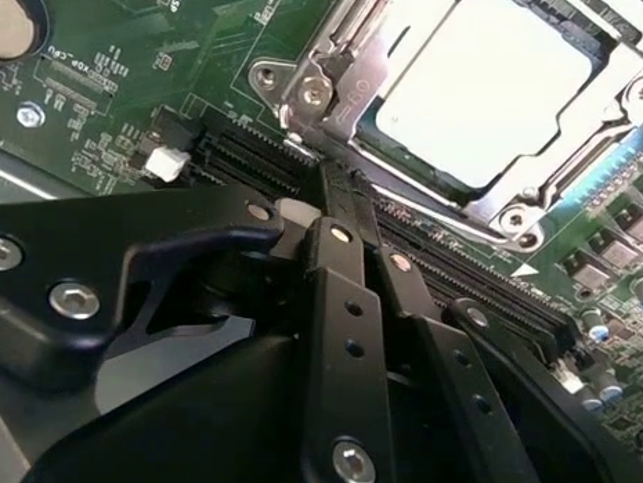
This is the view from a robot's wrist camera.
Query: For this image, determine the depth of the spot at (582, 183). [cm]
Result: 16.0 cm
Query: Need depth of the spot at (169, 438) from the camera. [cm]
Result: 6.3 cm
Query: the depth at the spot at (523, 356), in cm?
Result: 11.3 cm
Query: From this vantage point, how far off is the spot at (292, 212), in cm?
Result: 12.8 cm
